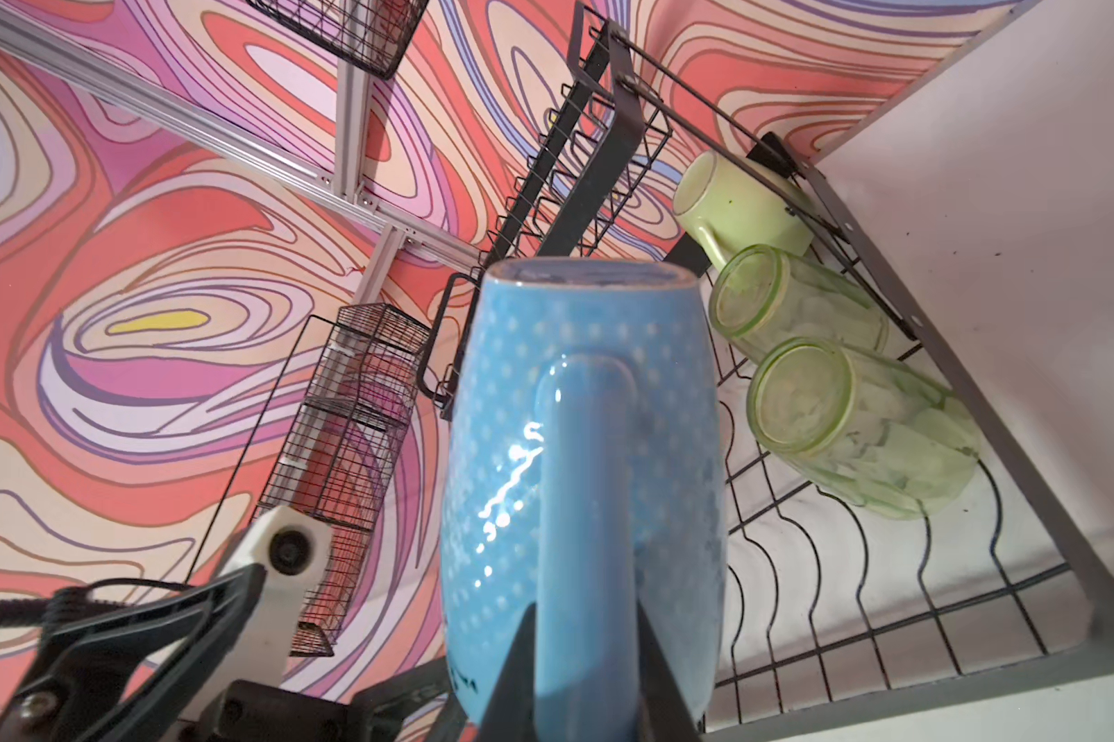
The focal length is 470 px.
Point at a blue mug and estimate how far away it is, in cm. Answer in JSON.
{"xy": [582, 515], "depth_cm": 7.1}
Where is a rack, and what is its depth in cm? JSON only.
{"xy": [883, 616], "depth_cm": 25.7}
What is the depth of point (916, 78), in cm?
41.1
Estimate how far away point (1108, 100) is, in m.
0.264
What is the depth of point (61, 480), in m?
0.521
